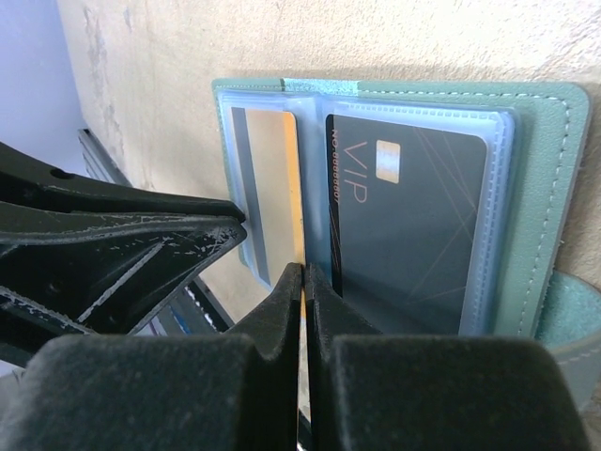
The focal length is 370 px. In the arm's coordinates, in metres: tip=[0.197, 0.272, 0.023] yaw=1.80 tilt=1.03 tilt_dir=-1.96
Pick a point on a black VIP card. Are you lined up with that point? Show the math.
Black VIP card: pixel (406, 182)
Spot straight below the gripper: (329, 261)
Gap right in the image: about 0.048 m
Gap up in the image: about 0.045 m
Image right, in the arm's axes = (cos(yaw), sin(yaw)) = (cos(1.80), sin(1.80)) = (-0.227, 0.974)
Image up, in the arm's axes = (-sin(yaw), cos(yaw)) = (-0.974, -0.227)
Move = gap right * image right + gap up * image up = 0.048 * (-0.227, 0.974) + 0.045 * (-0.974, -0.227) = (-0.055, 0.037) m
Target = tip + move = (0.197, 0.272) + (-0.055, 0.037) = (0.142, 0.309) m
Distance to move = sqrt((-0.055)^2 + 0.037^2) = 0.066 m
Lined up (within 0.02 m)? 0.066 >= 0.02, so no
